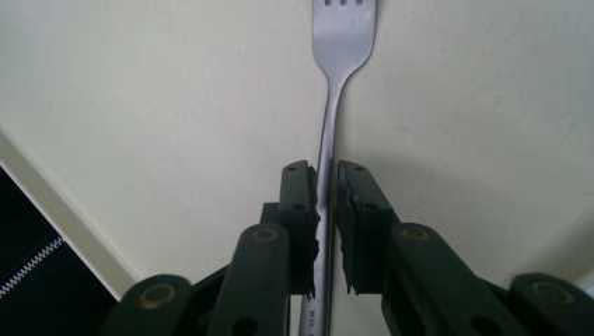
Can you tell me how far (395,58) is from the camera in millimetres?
111

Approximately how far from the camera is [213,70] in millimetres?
139

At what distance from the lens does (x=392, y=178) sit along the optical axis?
0.383ft

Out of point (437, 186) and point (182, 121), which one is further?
point (182, 121)

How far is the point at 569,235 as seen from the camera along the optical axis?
99 mm

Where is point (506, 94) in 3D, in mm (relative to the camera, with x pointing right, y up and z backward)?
(70, 24, -101)

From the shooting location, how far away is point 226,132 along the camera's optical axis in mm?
140

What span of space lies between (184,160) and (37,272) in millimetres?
124

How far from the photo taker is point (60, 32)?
16.9cm

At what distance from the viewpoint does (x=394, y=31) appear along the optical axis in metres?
0.110

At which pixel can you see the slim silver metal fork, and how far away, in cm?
(329, 133), 12.2 cm

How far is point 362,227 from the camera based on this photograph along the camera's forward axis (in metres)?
0.073

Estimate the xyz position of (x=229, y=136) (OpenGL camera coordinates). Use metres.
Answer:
(-0.031, 0.014, -0.140)

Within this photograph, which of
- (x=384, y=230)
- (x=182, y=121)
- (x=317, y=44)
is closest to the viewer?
(x=384, y=230)

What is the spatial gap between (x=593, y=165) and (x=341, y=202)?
0.266 ft

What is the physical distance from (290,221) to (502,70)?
0.087m

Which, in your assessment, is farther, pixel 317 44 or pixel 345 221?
pixel 317 44
